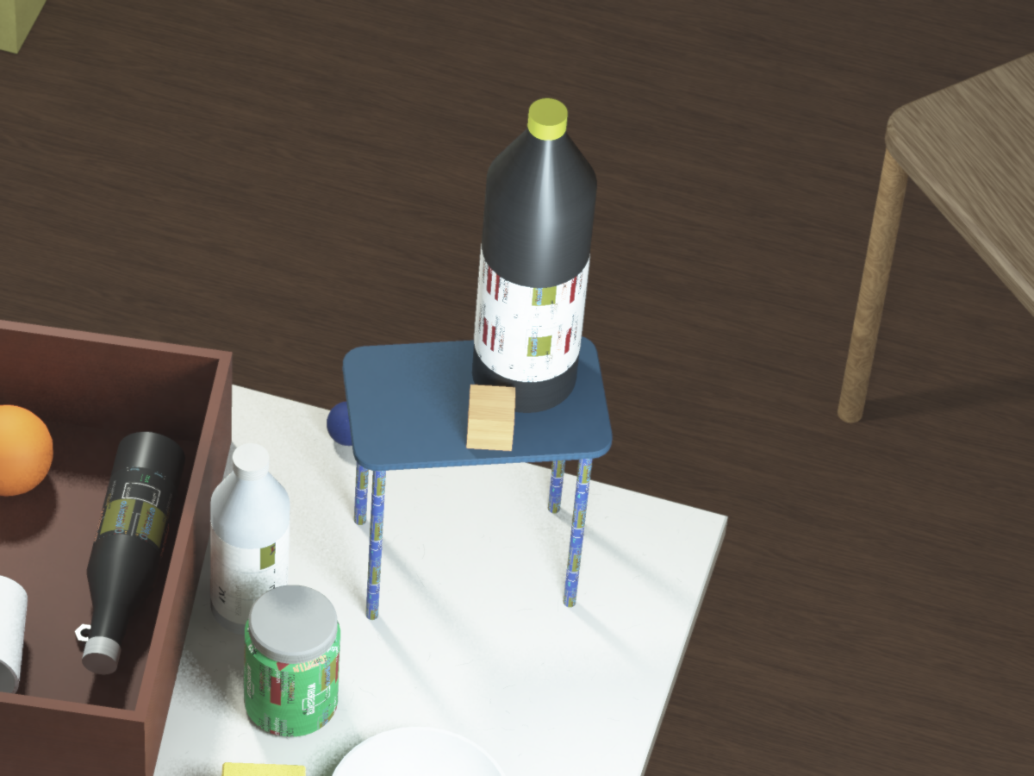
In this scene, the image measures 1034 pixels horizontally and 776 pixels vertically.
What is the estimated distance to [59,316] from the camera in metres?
4.530

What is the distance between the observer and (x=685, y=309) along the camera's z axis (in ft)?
15.064

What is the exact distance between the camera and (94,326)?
4523 mm

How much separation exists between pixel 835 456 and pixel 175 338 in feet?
2.463

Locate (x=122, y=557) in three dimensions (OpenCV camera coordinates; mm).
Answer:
(-334, 144, 3412)

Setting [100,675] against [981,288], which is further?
[981,288]

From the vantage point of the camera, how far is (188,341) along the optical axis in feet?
14.820

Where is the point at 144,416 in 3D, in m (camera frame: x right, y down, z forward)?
(-0.330, 0.025, 3.558)

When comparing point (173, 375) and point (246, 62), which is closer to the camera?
point (173, 375)

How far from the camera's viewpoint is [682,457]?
444.9 cm

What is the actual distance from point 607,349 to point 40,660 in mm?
1273

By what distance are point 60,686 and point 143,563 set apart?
4.94 inches

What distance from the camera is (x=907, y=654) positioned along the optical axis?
4.290m

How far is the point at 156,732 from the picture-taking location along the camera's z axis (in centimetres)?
332.2

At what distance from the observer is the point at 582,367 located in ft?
11.066

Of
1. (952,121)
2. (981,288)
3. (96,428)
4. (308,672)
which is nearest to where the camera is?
(308,672)

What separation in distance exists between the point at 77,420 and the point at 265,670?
1.252 ft
